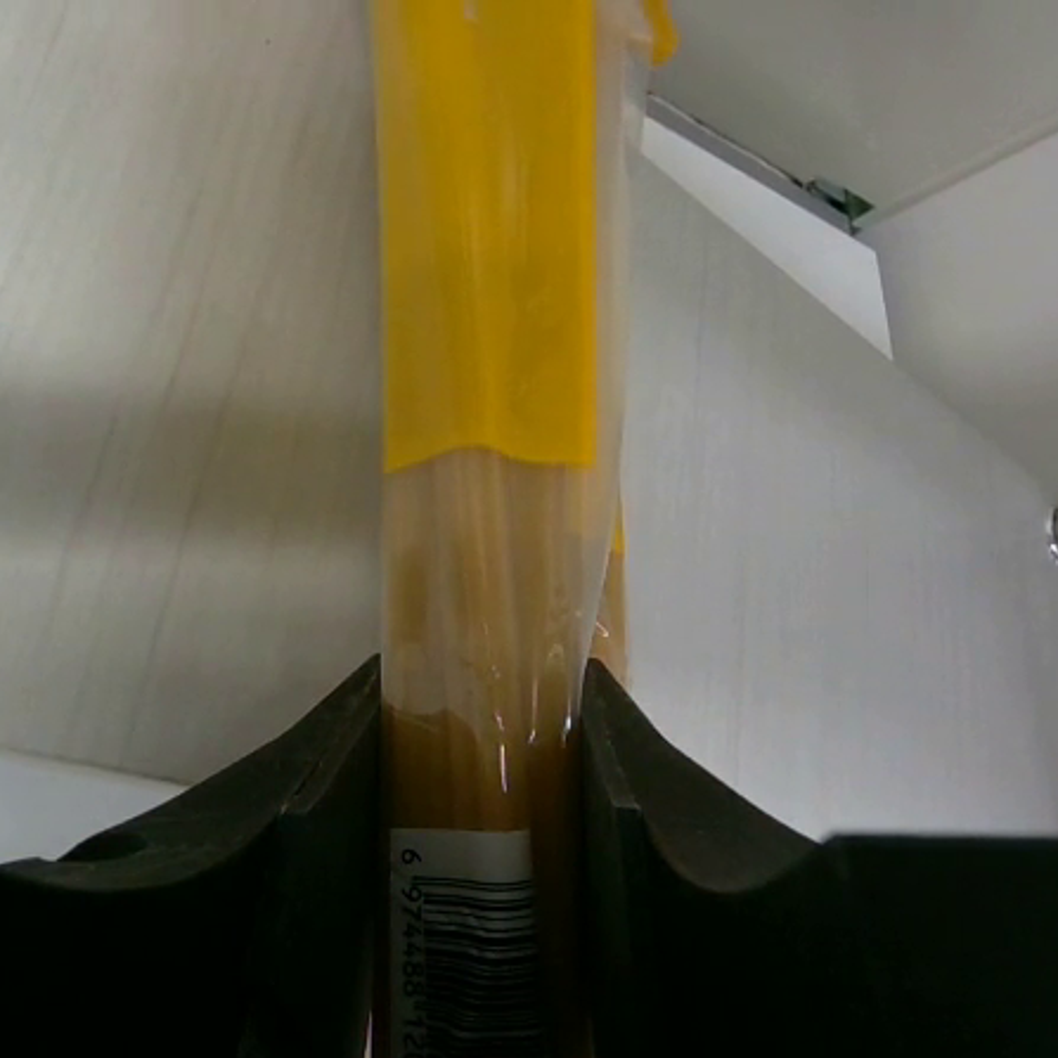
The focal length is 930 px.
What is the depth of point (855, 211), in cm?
52.6
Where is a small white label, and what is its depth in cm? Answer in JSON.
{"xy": [467, 992], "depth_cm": 10.8}
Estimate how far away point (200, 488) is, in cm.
16.4
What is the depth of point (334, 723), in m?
0.114
